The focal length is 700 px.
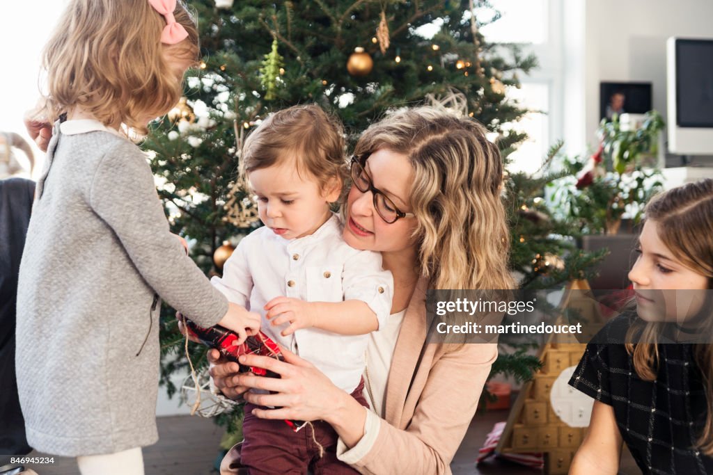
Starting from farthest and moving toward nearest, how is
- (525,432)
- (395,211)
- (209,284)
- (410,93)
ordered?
(525,432)
(410,93)
(395,211)
(209,284)

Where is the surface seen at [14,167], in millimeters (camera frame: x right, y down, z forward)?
(-783, -159, 1610)

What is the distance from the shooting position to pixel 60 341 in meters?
1.03

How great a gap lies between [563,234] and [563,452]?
778mm

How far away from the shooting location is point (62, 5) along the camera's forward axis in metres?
3.05

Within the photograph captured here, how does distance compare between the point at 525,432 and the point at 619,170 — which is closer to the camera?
the point at 525,432

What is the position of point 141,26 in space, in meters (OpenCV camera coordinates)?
(-0.34, -0.33, 1.10)

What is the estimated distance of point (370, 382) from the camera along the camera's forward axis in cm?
145

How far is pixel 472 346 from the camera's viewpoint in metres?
1.37

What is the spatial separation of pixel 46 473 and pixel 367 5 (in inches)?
73.1

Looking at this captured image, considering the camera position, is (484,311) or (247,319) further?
(484,311)

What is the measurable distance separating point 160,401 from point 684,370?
2.53 meters

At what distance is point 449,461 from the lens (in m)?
1.37

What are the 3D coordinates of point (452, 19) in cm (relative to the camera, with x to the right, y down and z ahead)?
(32, -72, 232)

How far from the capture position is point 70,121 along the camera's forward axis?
108cm

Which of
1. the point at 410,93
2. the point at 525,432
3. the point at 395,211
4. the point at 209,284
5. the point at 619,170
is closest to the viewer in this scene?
the point at 209,284

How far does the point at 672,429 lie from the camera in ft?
4.03

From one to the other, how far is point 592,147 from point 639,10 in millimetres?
976

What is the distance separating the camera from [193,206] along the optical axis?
2312 millimetres

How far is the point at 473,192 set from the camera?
52.8 inches

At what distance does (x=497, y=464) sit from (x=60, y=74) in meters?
2.16

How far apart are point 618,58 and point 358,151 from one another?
345 centimetres
